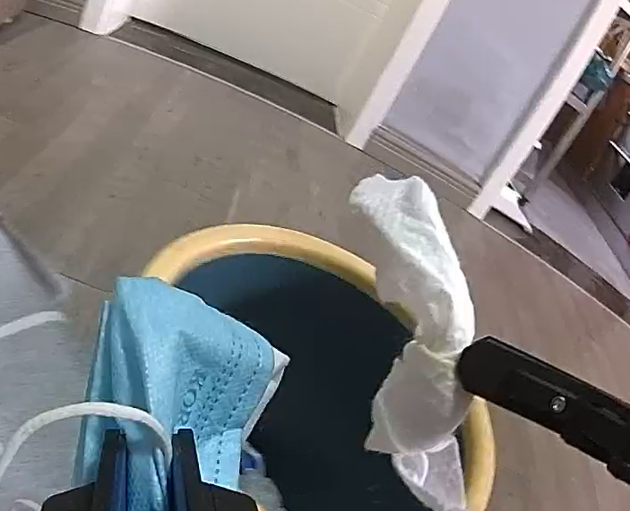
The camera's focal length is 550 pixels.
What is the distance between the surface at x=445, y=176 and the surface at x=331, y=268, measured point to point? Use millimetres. 1154 millimetres
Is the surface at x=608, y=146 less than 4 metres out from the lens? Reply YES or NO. YES
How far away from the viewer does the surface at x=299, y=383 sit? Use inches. 19.0 inches
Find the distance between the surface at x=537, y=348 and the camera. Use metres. 1.167 metres
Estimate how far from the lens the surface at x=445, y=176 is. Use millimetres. 1500 millimetres
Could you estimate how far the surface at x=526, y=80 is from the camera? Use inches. 53.8 inches
